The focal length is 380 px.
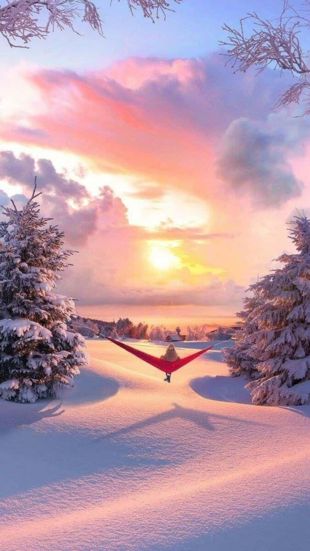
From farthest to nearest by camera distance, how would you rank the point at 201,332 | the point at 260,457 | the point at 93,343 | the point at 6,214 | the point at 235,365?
the point at 201,332
the point at 93,343
the point at 235,365
the point at 6,214
the point at 260,457

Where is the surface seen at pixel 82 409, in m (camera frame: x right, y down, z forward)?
(-1.82, 3.34, 9.54)

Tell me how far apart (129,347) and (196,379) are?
25.7 ft

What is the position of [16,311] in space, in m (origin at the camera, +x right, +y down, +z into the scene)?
(-3.80, 0.99, 10.50)

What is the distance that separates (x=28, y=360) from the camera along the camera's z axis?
33.0 ft

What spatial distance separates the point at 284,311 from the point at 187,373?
8829mm

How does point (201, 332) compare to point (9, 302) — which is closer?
point (9, 302)

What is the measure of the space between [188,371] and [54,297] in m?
12.4

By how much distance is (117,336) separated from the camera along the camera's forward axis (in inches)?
1983

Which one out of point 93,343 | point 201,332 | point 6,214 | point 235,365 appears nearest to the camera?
point 6,214

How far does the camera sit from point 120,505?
16.3ft

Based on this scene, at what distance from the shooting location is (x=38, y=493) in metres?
5.76

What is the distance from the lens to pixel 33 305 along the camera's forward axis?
10.5 metres

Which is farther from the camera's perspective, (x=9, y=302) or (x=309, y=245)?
(x=309, y=245)

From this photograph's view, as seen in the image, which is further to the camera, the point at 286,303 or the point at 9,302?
the point at 286,303

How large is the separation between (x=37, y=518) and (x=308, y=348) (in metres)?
9.93

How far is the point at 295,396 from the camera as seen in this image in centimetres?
1120

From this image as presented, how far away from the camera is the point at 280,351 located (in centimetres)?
1246

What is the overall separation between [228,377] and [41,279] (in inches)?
424

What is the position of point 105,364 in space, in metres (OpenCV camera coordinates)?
(-1.88, 3.37, 14.41)

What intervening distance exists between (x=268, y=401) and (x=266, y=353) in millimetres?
1696

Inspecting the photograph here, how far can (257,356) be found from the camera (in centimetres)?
1337

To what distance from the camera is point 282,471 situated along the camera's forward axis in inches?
213
